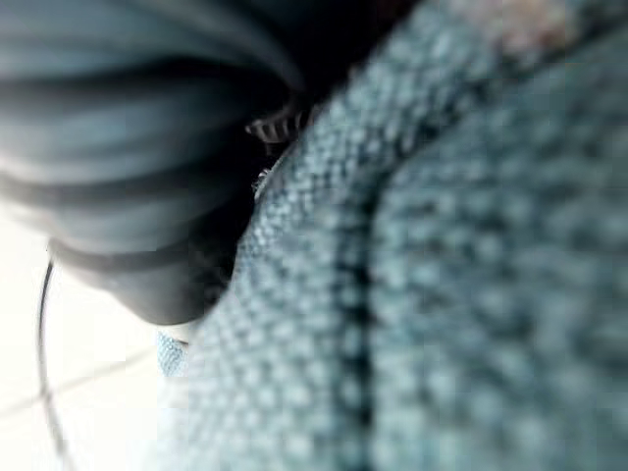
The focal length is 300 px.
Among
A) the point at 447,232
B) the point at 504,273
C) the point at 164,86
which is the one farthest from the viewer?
the point at 447,232

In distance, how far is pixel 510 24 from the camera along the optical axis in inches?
2.51

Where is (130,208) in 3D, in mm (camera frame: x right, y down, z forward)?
(-50, -11, 84)

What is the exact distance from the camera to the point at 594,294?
45mm

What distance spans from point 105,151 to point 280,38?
1.97 inches

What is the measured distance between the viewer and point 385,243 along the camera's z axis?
0.100 m

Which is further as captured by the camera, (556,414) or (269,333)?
(269,333)

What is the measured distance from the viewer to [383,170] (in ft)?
0.204

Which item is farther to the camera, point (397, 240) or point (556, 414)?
point (397, 240)

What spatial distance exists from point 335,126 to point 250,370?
59mm

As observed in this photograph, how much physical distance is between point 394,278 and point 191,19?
8.2 centimetres

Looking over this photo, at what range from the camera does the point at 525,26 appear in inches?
2.44

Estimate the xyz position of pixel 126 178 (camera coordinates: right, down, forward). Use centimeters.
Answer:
(-4.8, -1.9, 7.9)

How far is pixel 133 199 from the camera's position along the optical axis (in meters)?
0.083

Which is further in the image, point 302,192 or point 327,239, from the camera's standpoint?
point 302,192

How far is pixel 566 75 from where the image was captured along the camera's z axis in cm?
5.7

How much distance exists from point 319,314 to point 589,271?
1.71 inches

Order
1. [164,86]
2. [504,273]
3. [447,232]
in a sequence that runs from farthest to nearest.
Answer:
1. [447,232]
2. [164,86]
3. [504,273]

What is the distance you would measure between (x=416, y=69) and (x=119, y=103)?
0.061 m

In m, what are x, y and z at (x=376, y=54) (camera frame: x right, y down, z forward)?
(0.015, -0.042, 0.064)

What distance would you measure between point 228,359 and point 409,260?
60 millimetres

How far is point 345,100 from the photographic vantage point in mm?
68

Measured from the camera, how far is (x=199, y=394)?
0.060 m
